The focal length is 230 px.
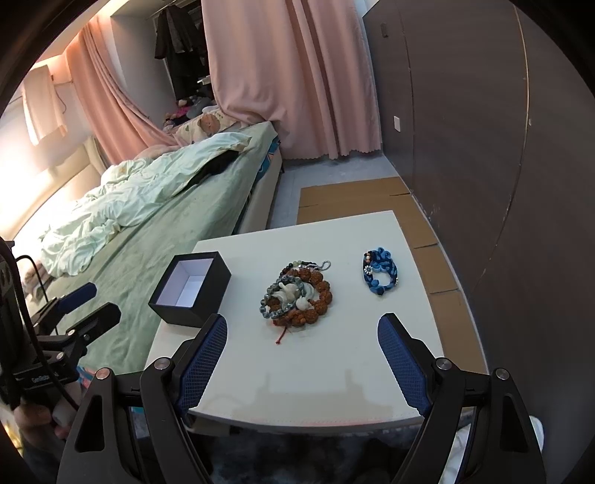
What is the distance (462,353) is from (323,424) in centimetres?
62.0

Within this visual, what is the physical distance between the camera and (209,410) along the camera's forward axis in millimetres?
227

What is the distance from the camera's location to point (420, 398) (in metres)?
0.060

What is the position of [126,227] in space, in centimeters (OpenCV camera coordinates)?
(-71.3, -11.9, 73.1)

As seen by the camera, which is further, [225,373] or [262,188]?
[262,188]

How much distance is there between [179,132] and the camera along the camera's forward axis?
1.588 meters

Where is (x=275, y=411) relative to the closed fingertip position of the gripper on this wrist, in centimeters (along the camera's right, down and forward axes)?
(-3.0, 14.0, 8.9)

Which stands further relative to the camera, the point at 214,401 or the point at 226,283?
the point at 226,283

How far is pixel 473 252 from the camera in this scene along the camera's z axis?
24.11 inches

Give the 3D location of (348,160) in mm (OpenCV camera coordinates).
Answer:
(379, -770, 1698)

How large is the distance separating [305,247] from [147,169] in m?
1.289

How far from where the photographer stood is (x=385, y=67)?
967mm

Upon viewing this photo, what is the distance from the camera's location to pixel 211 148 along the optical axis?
2.774 ft

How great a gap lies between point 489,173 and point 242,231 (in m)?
0.841

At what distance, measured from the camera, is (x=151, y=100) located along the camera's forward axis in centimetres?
154.4

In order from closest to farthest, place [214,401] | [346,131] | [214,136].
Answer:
[214,401] < [214,136] < [346,131]

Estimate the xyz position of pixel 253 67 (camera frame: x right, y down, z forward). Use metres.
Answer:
(-0.328, -1.292, 1.152)

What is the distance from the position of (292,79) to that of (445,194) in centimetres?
123.9

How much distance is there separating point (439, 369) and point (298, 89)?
1709 mm

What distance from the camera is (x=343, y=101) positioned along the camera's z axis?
133.3cm

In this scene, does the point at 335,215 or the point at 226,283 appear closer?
the point at 226,283

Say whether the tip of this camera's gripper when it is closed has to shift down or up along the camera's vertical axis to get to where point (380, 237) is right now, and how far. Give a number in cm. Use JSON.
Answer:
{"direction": "up", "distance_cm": 7.0}

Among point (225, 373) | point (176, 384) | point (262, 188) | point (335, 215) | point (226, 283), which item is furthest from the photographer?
point (335, 215)

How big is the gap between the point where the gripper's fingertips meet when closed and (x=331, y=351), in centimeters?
15.9

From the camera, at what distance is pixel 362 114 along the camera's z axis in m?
1.378

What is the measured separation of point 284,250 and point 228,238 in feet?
0.490

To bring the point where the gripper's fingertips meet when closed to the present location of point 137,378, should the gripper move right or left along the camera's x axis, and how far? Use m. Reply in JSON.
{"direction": "left", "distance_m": 0.062}
